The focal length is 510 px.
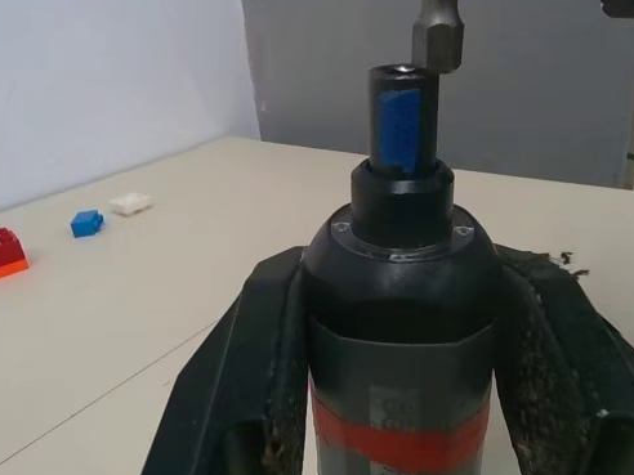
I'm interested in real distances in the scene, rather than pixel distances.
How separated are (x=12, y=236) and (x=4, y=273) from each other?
0.113ft

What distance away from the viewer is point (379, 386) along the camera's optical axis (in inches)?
3.03

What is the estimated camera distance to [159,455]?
61 mm

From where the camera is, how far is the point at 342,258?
7.7cm

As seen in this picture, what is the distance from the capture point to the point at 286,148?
0.757 meters

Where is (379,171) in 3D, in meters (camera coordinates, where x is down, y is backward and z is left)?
(-0.010, -0.074, -0.009)

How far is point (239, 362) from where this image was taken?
0.066 meters

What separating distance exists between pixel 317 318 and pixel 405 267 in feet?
0.054

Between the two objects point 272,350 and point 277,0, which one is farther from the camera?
point 277,0

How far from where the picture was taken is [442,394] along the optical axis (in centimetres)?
7.7

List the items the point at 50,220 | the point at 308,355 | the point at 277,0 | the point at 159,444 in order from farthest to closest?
the point at 277,0
the point at 50,220
the point at 308,355
the point at 159,444

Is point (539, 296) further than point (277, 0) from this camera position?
No

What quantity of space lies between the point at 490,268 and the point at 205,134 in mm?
787

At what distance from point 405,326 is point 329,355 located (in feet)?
0.047

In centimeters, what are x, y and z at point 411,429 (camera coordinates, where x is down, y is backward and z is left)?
(3.0, -7.9, -1.5)

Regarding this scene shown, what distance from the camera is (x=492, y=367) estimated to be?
0.271 feet

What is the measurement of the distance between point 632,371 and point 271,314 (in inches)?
1.84

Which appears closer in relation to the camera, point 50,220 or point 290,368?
point 290,368

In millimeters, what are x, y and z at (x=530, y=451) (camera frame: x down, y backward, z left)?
(31, -71, -31)

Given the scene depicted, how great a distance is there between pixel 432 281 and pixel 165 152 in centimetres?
75.3

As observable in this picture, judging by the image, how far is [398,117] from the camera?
0.228 ft

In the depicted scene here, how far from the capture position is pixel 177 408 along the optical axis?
64 millimetres

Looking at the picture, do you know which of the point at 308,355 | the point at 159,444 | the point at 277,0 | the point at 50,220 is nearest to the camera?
the point at 159,444
